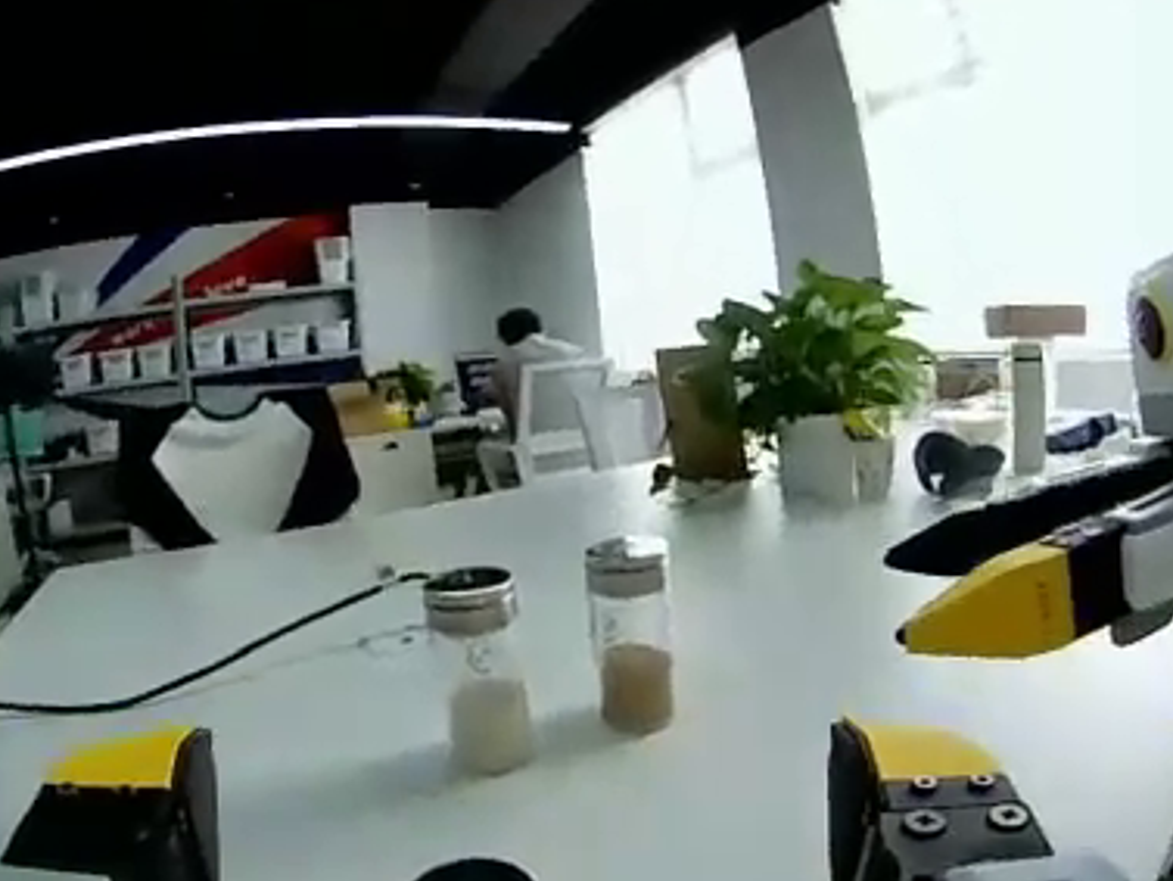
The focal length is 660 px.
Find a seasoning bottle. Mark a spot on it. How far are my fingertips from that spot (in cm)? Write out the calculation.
Where the fingertips would meet: pixel (515, 696), depth: about 12.4 cm
Seasoning bottle: pixel (620, 568), depth: about 38.2 cm
Forward = object depth - fingertip depth = 38.2 - 12.4 = 25.8 cm
Right of the fingertips: about 5.7 cm
Down from the fingertips: about 2.3 cm
Distance = sqrt(forward^2 + right^2 + down^2) = sqrt(25.8^2 + 5.7^2 + 2.3^2) = 26.5 cm
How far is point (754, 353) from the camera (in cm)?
99.0
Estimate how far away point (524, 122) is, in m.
3.900
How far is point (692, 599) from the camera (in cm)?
61.6
